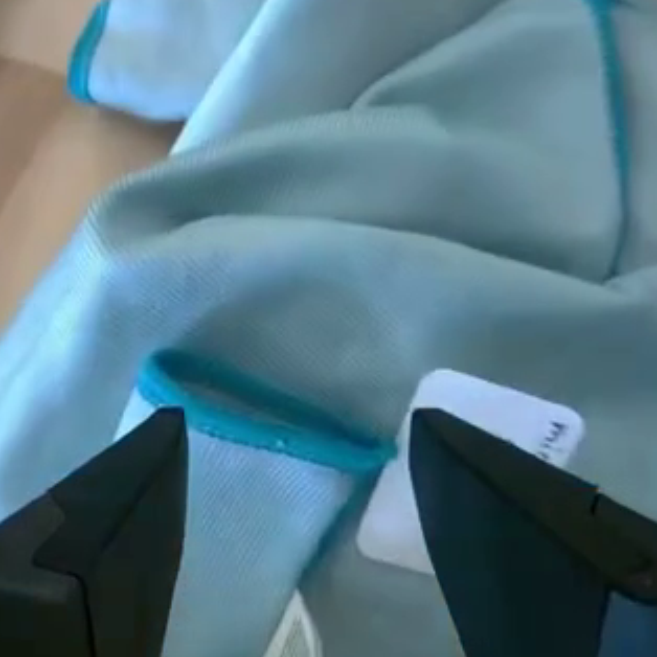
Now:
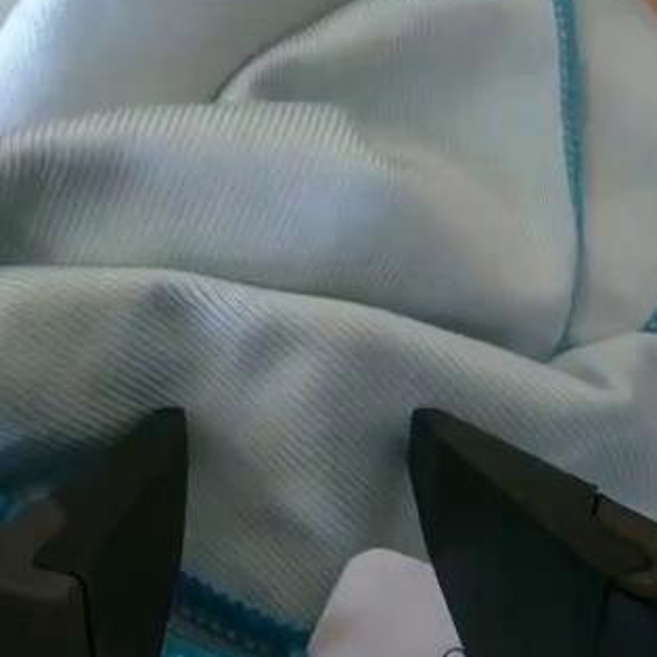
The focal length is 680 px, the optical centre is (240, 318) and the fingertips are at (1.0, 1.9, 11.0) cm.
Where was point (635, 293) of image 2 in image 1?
out of view
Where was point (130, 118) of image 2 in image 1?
[293, 124]
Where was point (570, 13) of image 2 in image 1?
[610, 38]
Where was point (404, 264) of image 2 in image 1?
[479, 213]
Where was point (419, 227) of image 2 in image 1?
[490, 188]
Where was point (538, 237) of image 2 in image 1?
[587, 196]
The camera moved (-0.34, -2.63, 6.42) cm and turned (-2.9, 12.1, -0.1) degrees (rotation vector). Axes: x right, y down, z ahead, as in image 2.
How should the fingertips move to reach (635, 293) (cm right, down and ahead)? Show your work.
In image 1: out of view, so can't triangulate
Depth ≈ 13.7 cm
Right of the camera = (x − centre x) × depth ÷ focal length = (635 − 240) × 13.7 ÷ 680 = 8.0 cm
Down from the camera = (y − centre y) × depth ÷ focal length = (293 − 318) × 13.7 ÷ 680 = -0.5 cm
From the fingertips = (right, down, depth) − fingertips = (8.0, -0.5, 13.7) − (1.0, 1.9, 11.0) = (7.0, -2.4, 2.7) cm
Between the fingers? no
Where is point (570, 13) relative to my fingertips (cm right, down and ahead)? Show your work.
In image 1: (610, 38)
Lens distortion: small
Corrected for the turn = (610, 38) rotated by (2.9, -12.1, 0.1) degrees = (447, 23)
Disparity in x = 447 − 570 = -123 px
Pixels from centre = 447 − 240 = 207 px
Depth = (focal length × move right − pixels from centre × move ahead) ÷ disparity = (680 × (-0.34) − 207 × 6.42) ÷ (-123) = (-231.2 − 1328.94) ÷ (-123) = -1560.14 ÷ (-123) = 12.7 cm
Right of the camera = (x − centre x) × depth ÷ focal length = (570 − 240) × 12.7 ÷ 680 = 6.2 cm
Down from the camera = (y − centre y) × depth ÷ focal length = (13 − 318) × 12.7 ÷ 680 = -5.7 cm
From the fingertips = (right, down, depth) − fingertips = (6.2, -5.7, 12.7) − (1.0, 1.9, 11.0) = (5.2, -7.6, 1.7) cm
Between the fingers? no
